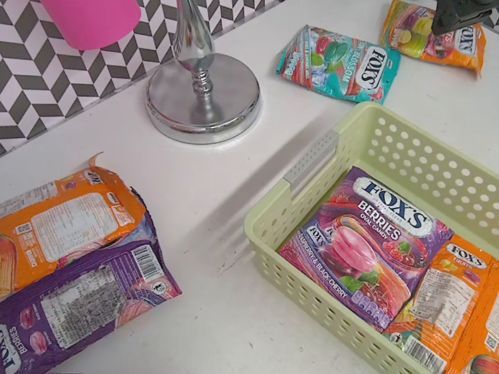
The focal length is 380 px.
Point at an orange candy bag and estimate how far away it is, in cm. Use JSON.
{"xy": [456, 48], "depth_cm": 58.7}
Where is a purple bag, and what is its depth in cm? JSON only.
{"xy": [70, 308], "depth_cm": 34.1}
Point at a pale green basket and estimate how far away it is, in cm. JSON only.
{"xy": [487, 211], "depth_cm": 40.2}
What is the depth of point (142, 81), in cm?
53.4
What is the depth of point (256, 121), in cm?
51.1
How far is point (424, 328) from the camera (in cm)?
35.2
